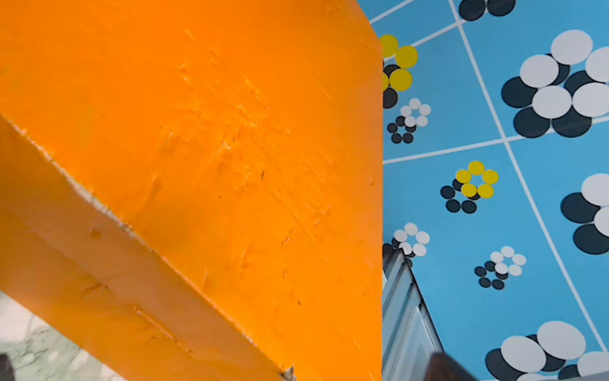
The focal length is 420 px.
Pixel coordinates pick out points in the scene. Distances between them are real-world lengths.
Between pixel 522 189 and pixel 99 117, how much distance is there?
0.565 metres

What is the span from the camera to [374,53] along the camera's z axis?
15.37 inches

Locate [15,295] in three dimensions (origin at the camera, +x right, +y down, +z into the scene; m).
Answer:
(-0.137, 0.048, 0.180)

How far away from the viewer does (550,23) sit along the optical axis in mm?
524

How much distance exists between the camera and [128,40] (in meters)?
0.134

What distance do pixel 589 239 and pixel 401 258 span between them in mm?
205

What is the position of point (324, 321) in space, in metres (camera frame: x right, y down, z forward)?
(0.007, 0.051, 0.194)

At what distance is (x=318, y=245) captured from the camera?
0.676 feet

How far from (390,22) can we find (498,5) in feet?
0.390

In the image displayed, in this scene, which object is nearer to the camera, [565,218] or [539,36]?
[539,36]

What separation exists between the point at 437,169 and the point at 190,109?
505 mm

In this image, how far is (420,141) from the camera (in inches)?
23.95

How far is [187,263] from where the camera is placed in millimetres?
133

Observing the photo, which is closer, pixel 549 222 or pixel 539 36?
pixel 539 36

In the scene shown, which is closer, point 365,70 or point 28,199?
point 28,199

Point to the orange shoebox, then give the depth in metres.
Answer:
[143, 79], 0.136 metres

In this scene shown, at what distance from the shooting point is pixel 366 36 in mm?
387

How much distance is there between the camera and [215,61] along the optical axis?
17.5 centimetres
